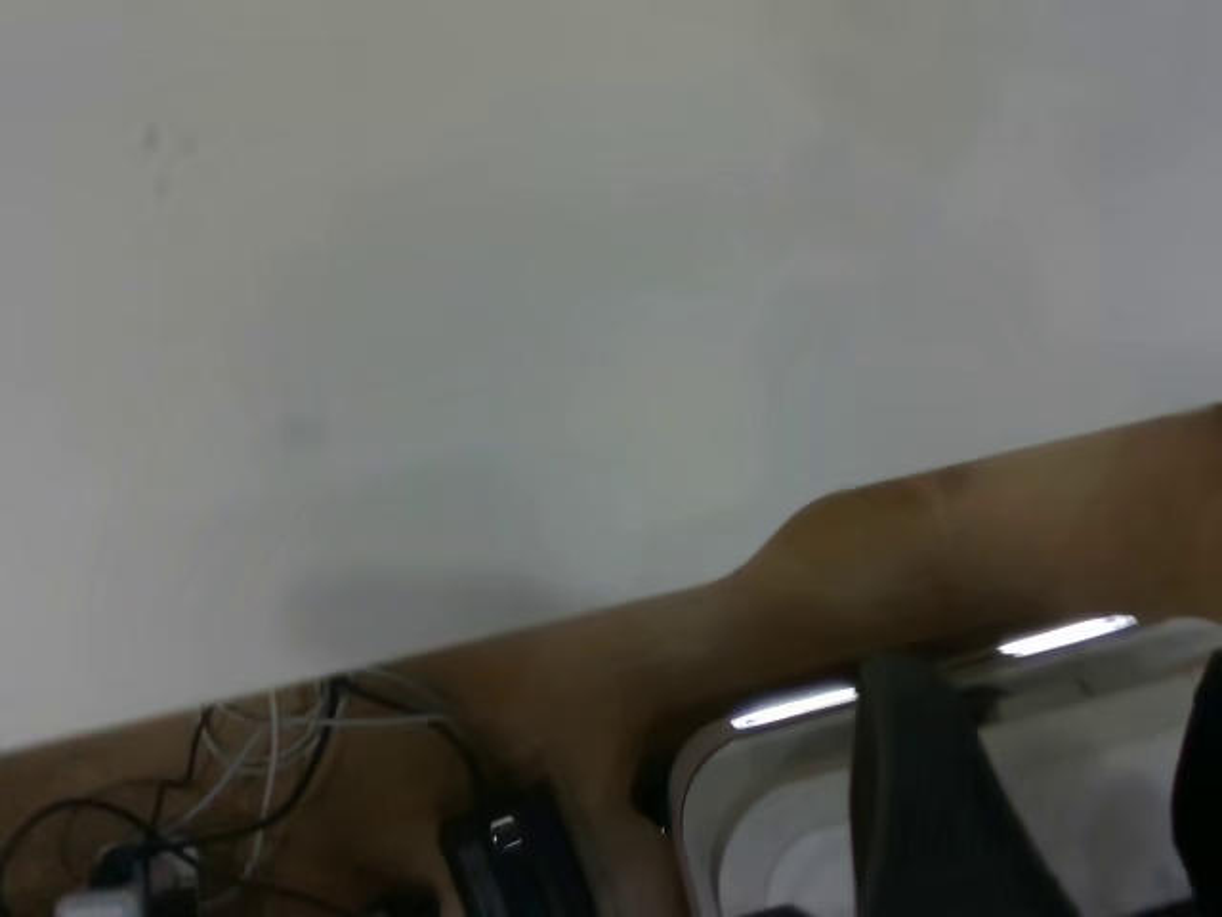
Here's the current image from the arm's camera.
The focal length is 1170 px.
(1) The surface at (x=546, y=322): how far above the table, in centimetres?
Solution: approx. 0.0cm
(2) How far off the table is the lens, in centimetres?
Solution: approx. 48.4cm
